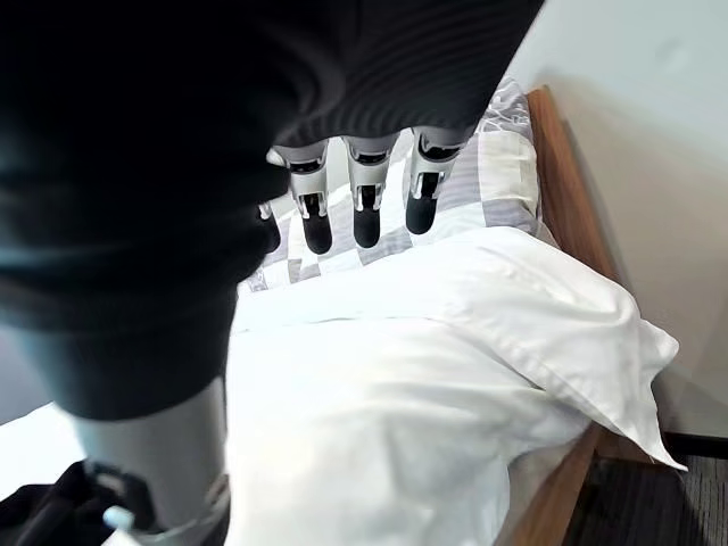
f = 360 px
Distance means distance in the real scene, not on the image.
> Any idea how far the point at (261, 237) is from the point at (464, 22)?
Estimated: 4.8 centimeters.
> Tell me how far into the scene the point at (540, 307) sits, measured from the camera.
35.8 centimeters.
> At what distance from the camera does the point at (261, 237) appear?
The depth is 6.3 centimeters.
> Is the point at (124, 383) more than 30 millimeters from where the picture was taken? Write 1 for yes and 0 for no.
1
